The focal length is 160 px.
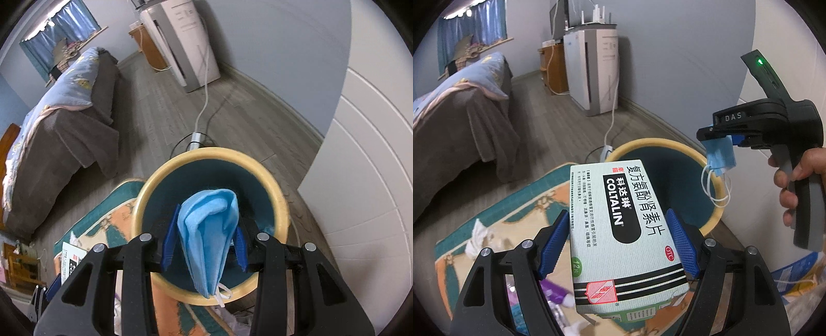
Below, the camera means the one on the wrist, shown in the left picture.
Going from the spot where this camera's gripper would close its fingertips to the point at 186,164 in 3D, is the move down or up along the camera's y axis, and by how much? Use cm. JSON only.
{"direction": "up", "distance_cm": 4.6}

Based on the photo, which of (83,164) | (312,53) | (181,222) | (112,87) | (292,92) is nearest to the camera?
(181,222)

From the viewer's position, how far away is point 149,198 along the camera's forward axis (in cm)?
28.7

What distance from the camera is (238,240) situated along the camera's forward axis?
3.29 inches

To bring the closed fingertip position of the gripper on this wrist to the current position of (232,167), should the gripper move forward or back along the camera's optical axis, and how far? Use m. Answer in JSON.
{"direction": "forward", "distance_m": 0.151}

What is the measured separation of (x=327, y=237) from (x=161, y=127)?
2.790 ft

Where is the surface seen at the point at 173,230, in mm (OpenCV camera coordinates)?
(-19, 38, 91)

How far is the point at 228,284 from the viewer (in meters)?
0.186

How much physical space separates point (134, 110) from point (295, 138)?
1.002 meters

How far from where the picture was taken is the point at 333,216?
0.266 metres

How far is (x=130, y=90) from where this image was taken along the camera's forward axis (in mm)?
1224

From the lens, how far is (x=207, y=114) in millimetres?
721

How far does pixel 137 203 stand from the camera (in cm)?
27.4

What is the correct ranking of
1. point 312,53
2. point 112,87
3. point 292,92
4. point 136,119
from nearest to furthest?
point 312,53 → point 292,92 → point 136,119 → point 112,87

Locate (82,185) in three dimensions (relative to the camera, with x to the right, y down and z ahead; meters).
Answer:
(-0.811, 0.106, 0.820)

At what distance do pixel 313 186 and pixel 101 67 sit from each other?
5.435 ft

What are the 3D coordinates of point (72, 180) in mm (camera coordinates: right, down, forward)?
(-1006, 85, 896)

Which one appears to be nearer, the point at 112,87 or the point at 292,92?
the point at 292,92

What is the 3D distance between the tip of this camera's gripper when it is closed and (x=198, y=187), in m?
0.221

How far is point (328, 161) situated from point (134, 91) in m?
1.434

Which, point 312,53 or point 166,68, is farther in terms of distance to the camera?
point 166,68

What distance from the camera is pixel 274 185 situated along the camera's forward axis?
214mm

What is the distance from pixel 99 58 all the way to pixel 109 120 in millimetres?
969

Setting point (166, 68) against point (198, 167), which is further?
point (166, 68)

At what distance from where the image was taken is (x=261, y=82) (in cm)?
59.3

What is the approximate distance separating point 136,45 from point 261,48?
2.818 meters

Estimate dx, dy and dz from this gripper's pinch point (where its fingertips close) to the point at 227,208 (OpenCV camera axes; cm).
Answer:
(1.3, -1.3, -3.7)
